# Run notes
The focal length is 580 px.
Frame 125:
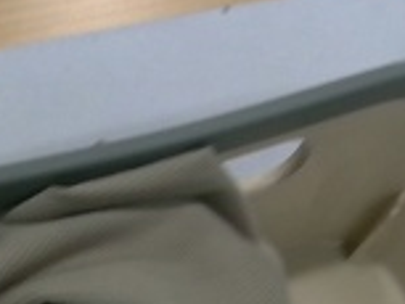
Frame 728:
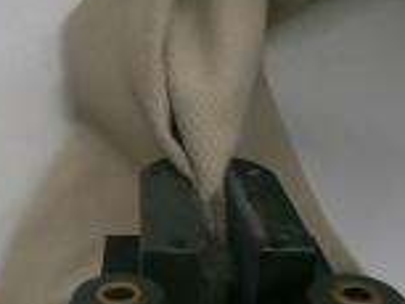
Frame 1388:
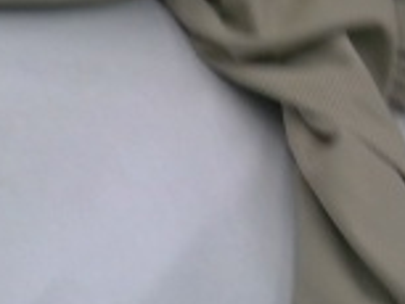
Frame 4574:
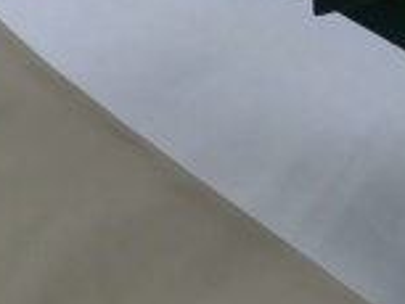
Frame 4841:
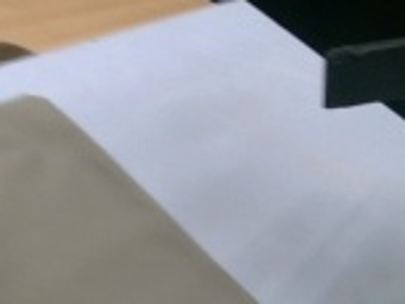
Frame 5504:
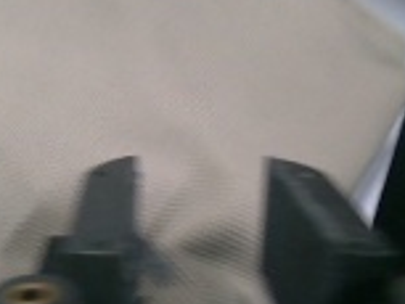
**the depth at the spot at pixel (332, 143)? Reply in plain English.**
It's about 7.9 inches away.

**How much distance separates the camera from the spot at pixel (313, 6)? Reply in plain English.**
Somewhere near 9.4 inches.

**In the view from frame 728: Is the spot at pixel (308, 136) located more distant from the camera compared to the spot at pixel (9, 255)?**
yes

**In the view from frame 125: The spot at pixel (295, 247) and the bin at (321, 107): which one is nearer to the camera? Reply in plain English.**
The bin at (321, 107) is nearer the lens.

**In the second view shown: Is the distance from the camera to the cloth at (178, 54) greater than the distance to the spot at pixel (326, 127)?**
no

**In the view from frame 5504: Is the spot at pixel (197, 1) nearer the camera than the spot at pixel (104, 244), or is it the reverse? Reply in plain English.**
The spot at pixel (104, 244).

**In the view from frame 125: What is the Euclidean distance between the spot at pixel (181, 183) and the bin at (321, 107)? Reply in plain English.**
It comes to 1.7 inches.

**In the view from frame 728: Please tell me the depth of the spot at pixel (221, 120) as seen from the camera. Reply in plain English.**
The depth is 4.3 inches.

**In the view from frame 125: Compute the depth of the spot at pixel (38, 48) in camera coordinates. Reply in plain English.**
Around 10.2 inches.

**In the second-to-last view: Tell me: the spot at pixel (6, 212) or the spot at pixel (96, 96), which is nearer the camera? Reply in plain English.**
That would be the spot at pixel (6, 212).

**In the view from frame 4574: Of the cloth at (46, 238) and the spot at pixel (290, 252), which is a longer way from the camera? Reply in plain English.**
It would be the spot at pixel (290, 252).

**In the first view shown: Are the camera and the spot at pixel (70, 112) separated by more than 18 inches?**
no

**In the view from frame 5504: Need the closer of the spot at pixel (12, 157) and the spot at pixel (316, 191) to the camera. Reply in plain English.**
Pretty sure it's the spot at pixel (316, 191).

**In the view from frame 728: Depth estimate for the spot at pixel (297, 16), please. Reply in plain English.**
I'd estimate 8.5 inches.

